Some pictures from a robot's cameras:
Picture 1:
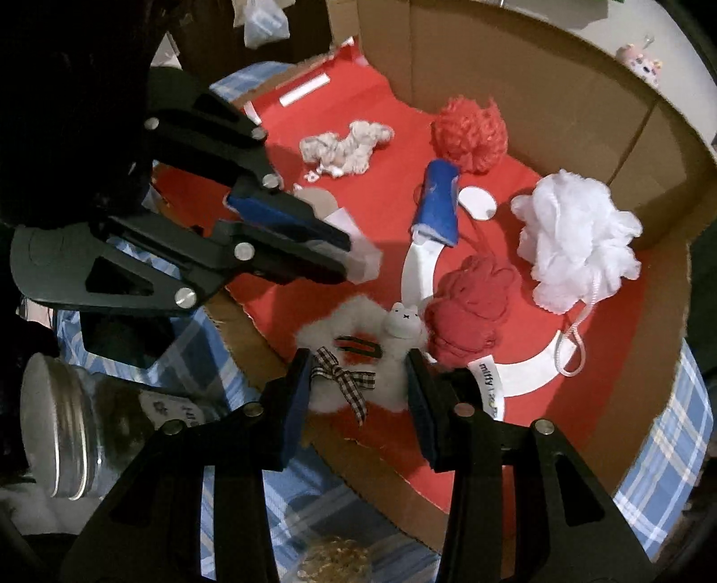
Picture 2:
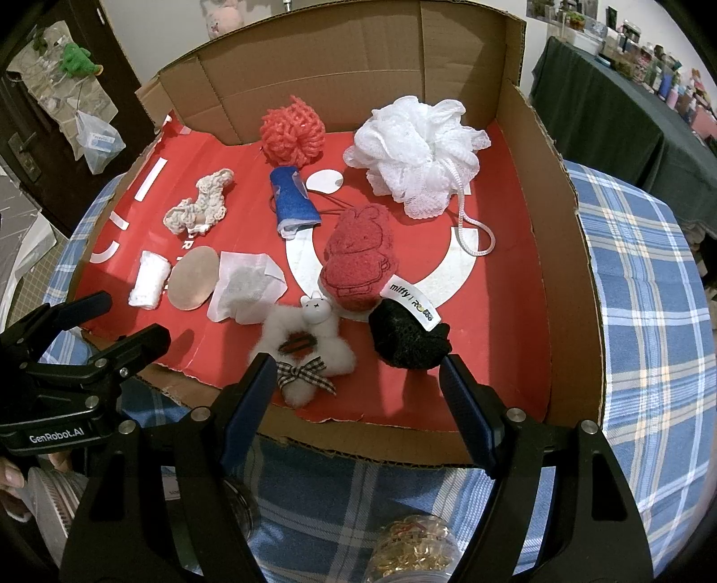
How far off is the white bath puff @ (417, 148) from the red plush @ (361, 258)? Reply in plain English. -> 8.4 centimeters or so.
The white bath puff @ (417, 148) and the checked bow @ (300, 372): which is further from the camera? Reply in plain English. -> The white bath puff lies farther out.
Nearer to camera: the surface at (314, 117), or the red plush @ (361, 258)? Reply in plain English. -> It's the red plush @ (361, 258).
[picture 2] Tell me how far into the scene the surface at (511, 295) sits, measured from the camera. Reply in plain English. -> It's about 14.7 centimeters away.
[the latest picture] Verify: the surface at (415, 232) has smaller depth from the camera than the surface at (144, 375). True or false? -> false
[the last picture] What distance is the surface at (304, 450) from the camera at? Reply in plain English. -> Roughly 13.1 centimeters from the viewpoint.
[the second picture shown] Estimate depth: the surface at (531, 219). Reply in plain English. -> About 14.0 centimeters.
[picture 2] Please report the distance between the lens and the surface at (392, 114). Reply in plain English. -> Around 15.9 centimeters.
